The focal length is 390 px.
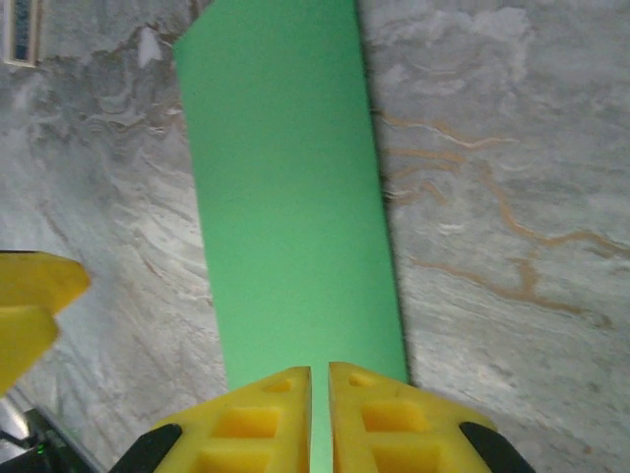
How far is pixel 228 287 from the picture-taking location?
16.9cm

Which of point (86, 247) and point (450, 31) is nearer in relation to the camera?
point (450, 31)

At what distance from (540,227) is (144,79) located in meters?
0.19

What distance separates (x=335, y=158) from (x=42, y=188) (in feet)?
1.04

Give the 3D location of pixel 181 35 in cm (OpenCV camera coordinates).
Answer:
(-5.9, -8.8, 16.7)

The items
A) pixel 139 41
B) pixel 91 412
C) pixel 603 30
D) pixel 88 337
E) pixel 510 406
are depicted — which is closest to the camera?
pixel 603 30

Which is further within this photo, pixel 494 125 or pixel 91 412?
pixel 91 412

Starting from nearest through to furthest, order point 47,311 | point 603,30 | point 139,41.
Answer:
point 603,30 → point 47,311 → point 139,41

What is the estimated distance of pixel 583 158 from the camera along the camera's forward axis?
8.1 centimetres

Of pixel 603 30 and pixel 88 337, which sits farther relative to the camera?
pixel 88 337

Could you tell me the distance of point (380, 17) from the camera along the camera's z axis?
0.11 meters

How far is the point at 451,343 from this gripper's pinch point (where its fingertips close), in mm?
39

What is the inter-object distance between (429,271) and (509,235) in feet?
0.08

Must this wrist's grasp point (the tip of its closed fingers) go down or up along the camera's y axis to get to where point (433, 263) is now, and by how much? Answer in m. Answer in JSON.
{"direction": "up", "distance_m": 0.028}

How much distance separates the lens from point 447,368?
0.11 m

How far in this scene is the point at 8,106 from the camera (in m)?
0.36

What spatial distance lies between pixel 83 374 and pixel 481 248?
34.7 cm

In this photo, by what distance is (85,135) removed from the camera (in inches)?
9.89

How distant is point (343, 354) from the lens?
0.429 feet

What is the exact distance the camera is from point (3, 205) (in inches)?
16.85

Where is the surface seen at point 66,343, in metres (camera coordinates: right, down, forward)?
(-0.224, 0.095, 0.341)

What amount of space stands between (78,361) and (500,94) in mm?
368

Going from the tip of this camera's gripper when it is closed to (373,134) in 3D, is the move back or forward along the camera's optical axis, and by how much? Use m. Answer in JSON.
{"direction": "forward", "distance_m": 0.020}

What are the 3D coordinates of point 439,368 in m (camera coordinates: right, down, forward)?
(0.035, 0.037, 0.109)

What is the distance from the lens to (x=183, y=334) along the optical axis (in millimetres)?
201

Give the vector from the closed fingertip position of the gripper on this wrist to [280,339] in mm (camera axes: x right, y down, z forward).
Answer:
(-15, 5, 57)

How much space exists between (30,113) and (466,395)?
0.39 m
